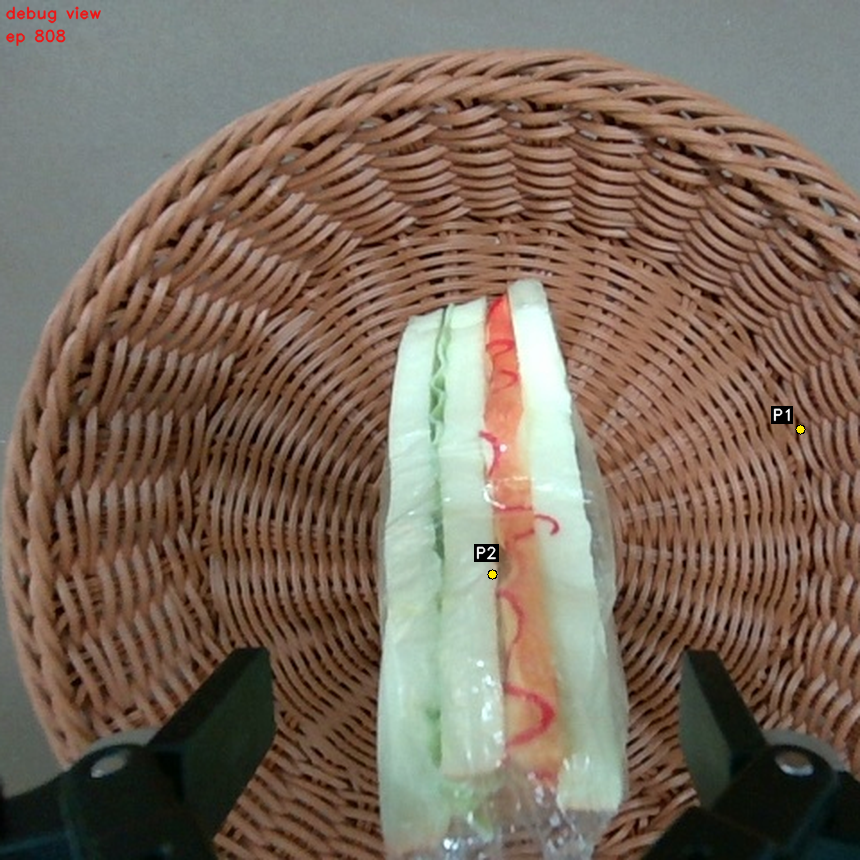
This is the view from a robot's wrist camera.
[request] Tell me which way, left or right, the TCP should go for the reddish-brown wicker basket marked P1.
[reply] right
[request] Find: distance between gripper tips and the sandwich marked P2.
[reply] 2.4 cm
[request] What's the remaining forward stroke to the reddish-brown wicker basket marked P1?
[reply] 8.5 cm
